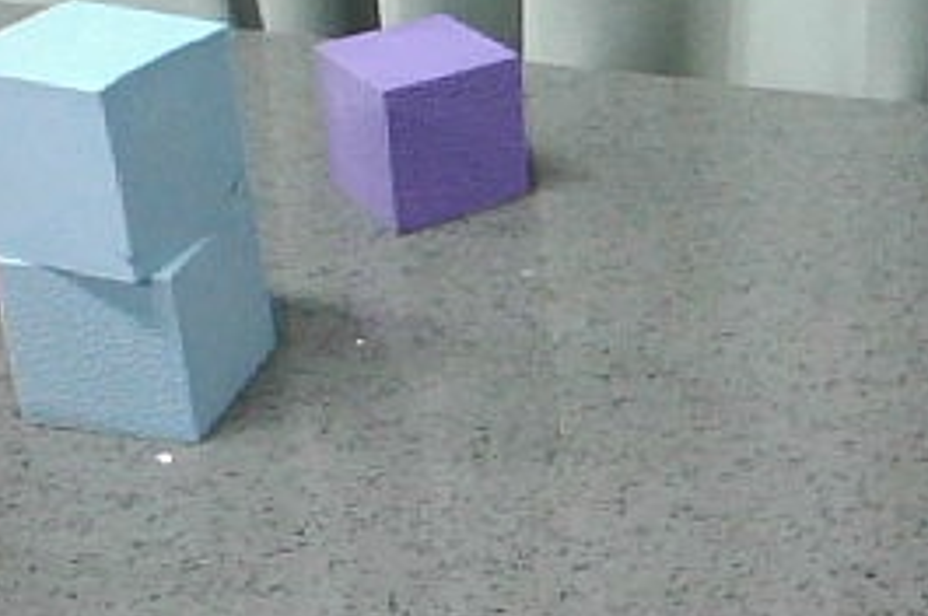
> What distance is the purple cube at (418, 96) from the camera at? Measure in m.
0.640 meters
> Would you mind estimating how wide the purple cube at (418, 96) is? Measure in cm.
7.9 centimeters
